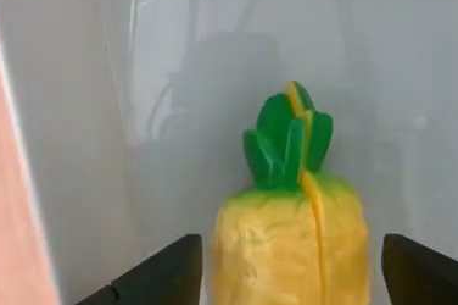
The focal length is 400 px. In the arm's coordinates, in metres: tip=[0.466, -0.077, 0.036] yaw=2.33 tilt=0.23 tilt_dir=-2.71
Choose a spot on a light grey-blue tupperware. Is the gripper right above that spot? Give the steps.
Light grey-blue tupperware: pixel (417, 98)
Spot straight below the gripper: (296, 255)
Gap right in the picture ≈ 0.044 m
Gap up in the picture ≈ 0.045 m
Picture right, in the arm's axes = (cos(yaw), sin(yaw)) = (cos(2.33), sin(2.33)) = (-0.688, 0.725)
Picture up, in the arm's axes = (-sin(yaw), cos(yaw)) = (-0.725, -0.688)
Move = gap right × picture right + gap up × picture up = 0.044 × (-0.688, 0.725) + 0.045 × (-0.725, -0.688) = (-0.063, 0.001) m
Target = tip + move = (0.466, -0.077) + (-0.063, 0.001) = (0.403, -0.076) m
Length of the move = √((-0.063)² + 0.001²) = 0.063 m
Lined up (within 0.02 m)? 0.063 ≥ 0.02, so no
